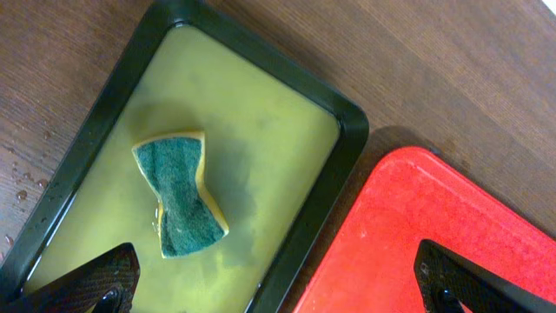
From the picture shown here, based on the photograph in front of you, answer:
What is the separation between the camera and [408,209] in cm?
29.9

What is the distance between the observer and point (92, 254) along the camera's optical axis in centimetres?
22.4

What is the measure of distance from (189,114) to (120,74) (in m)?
0.058

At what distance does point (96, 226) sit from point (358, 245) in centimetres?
23.8

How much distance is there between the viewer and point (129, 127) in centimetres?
22.3

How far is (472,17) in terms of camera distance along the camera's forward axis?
0.302m

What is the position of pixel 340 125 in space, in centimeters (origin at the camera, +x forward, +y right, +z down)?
(26.8, 5.9, -3.0)

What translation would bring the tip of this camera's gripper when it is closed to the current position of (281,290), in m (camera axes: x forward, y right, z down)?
(0.138, 0.003, 0.077)

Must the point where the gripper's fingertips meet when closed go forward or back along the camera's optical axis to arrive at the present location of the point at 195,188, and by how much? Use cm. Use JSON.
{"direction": "forward", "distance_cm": 12.5}

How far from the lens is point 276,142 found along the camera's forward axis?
0.838ft

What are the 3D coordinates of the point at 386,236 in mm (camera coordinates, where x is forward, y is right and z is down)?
(295, 112, 84)

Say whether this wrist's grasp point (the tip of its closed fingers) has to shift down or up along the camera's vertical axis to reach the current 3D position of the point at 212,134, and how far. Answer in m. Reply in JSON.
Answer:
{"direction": "up", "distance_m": 0.053}

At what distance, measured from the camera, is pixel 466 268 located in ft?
0.239

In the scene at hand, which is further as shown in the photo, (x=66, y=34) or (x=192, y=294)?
(x=192, y=294)

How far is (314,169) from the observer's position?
267 mm

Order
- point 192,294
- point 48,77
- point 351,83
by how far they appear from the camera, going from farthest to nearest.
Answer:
1. point 351,83
2. point 192,294
3. point 48,77

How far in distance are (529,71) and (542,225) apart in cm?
19.4

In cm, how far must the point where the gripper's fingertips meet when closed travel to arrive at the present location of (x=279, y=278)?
16.3

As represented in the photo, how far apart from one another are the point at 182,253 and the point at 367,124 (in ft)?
0.588

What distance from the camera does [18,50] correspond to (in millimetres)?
203

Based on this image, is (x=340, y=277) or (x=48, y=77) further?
(x=340, y=277)

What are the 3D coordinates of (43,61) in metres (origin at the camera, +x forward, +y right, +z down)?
(0.207, -0.175, -0.071)

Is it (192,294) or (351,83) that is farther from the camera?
(351,83)

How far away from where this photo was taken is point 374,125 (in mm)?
284

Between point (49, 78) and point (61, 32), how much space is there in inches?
1.41

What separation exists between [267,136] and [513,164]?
12.05 inches

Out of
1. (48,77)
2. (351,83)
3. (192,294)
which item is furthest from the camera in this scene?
(351,83)
